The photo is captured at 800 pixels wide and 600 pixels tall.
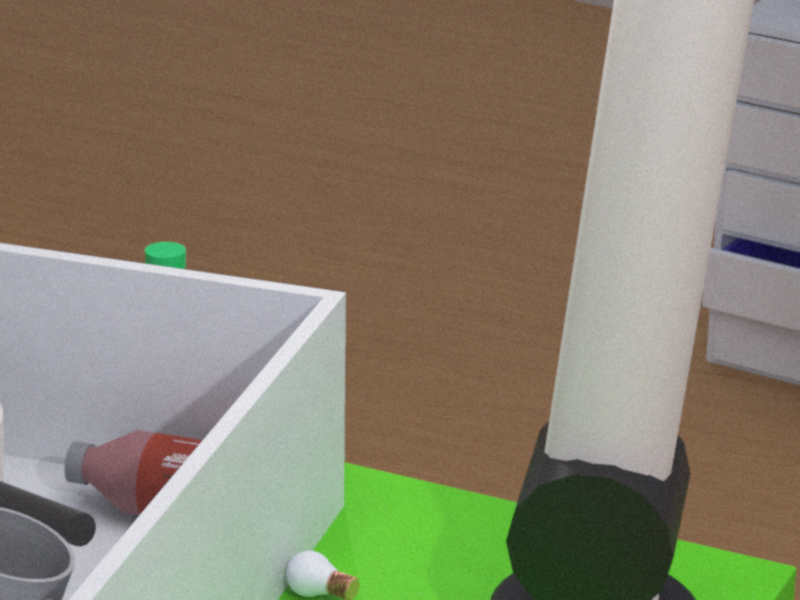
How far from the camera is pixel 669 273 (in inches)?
67.76

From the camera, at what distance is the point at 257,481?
6.075 ft

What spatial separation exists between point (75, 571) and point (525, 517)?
35.4cm

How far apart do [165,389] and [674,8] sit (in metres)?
0.570

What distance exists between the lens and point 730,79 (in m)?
1.681

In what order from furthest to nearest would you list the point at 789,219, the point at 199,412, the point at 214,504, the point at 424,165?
the point at 424,165
the point at 789,219
the point at 199,412
the point at 214,504

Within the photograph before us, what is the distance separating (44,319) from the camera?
2056 millimetres

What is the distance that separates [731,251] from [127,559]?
221.9 centimetres

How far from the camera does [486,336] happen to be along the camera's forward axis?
3.902 meters

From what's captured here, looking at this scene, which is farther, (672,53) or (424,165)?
(424,165)

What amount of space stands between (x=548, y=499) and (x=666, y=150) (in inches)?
9.51

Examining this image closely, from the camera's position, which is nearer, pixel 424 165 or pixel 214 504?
pixel 214 504

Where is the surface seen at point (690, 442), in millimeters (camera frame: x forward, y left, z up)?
(3617, -372, -183)

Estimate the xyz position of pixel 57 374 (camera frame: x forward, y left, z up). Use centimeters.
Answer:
(207.1, 25.1, -5.5)

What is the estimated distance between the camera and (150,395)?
2054 mm

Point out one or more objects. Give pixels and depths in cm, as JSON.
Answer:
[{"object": "bulb", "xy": [319, 577], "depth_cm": 191.6}]

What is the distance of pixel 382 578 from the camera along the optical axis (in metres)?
1.959

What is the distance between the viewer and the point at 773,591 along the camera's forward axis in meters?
1.951
